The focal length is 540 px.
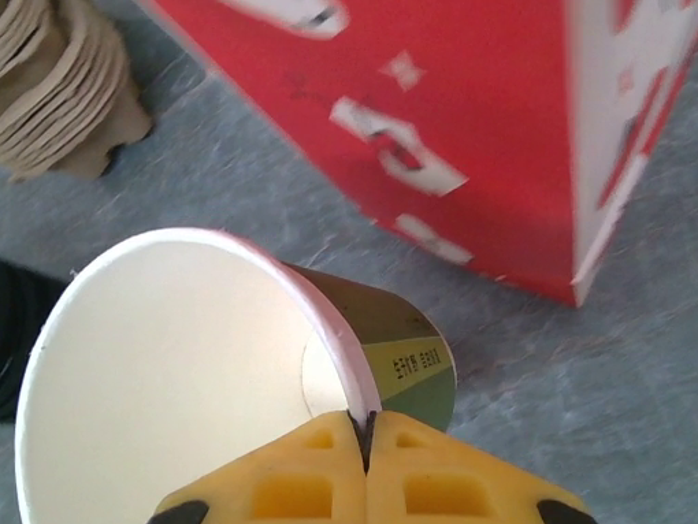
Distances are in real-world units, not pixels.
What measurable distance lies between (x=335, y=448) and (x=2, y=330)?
262 mm

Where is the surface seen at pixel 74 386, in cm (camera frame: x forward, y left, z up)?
(13.1, 6.6, -3.0)

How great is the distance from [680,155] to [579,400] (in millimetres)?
116

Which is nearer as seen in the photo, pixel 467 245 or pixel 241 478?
pixel 241 478

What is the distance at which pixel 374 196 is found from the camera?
0.645 feet

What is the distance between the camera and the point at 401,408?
11.7cm

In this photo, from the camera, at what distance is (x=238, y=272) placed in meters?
0.14

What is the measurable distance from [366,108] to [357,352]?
55 mm

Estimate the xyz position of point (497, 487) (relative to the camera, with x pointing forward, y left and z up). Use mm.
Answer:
(67, -19, -28)

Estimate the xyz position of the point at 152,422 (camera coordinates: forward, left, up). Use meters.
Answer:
(0.145, 0.052, -0.042)

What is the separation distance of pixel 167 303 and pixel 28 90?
0.746ft

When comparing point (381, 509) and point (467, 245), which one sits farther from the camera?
point (467, 245)

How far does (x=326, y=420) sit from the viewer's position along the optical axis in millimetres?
88

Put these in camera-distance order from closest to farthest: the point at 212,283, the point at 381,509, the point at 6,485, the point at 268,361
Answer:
the point at 381,509, the point at 212,283, the point at 268,361, the point at 6,485

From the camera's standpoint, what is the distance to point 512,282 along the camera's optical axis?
22.7 cm

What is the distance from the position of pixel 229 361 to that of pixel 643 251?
0.581 feet

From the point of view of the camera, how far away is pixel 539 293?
0.23 meters

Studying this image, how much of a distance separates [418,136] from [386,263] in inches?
6.15

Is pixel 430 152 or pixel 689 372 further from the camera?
pixel 689 372

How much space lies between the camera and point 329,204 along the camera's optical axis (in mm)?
297

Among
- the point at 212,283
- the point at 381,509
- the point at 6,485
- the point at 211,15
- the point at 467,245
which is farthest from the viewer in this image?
the point at 6,485

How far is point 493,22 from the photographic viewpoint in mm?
69

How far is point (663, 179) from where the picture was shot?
22.7cm
